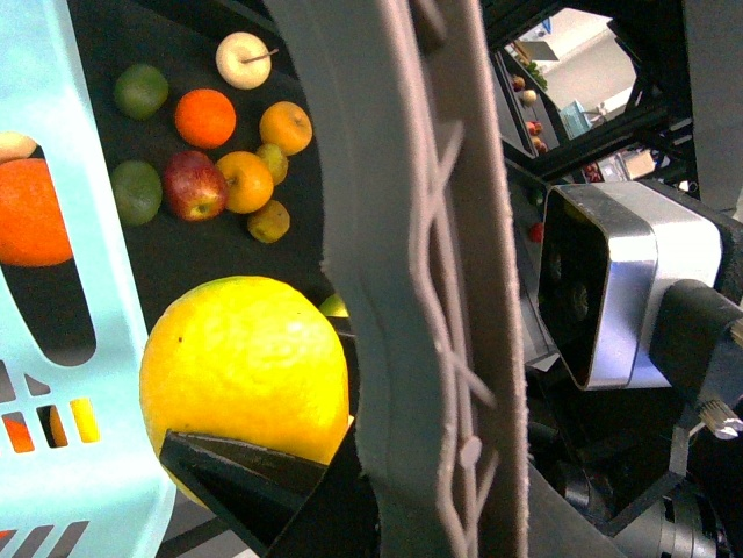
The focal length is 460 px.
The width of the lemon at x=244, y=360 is 5cm.
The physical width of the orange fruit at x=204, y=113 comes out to 8cm.
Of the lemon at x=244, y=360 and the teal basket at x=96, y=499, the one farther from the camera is the teal basket.
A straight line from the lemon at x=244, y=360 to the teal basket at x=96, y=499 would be 19cm long.
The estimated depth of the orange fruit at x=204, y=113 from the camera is 60cm.
